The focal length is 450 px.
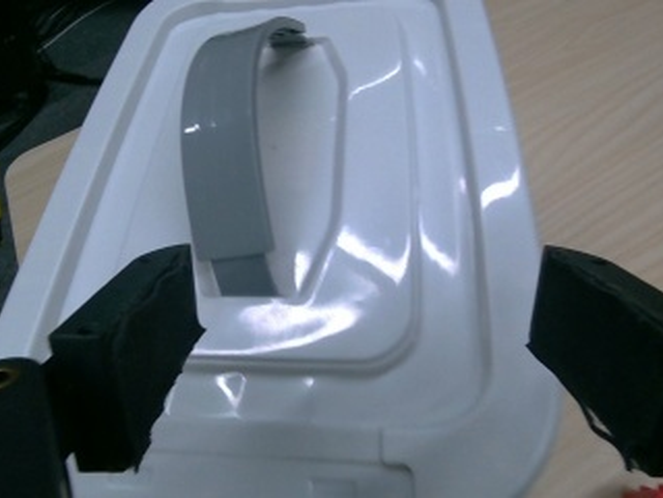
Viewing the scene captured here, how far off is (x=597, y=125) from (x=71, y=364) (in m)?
0.360

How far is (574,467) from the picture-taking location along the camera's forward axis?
21.8cm

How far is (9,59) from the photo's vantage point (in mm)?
1401

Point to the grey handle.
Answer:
(224, 164)

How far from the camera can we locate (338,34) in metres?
0.308

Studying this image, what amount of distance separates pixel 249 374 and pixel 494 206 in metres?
0.134

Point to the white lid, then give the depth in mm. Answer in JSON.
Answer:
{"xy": [301, 250], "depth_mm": 221}

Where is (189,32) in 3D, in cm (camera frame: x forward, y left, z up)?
(34.5, 11.1, 16.9)

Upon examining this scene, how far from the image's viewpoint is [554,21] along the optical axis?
15.18 inches

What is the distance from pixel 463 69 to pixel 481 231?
0.111m

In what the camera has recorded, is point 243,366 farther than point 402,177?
No

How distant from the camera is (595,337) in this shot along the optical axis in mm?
79

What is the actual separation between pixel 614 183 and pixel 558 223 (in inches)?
1.99

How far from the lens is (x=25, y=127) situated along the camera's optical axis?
4.476 ft

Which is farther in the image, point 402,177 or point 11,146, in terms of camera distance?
point 11,146

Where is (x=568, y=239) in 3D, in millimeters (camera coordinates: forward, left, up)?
(280, -147, 6)

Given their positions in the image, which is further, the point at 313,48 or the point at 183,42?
the point at 183,42

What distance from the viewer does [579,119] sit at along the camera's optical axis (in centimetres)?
32.7

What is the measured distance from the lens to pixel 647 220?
0.919 ft
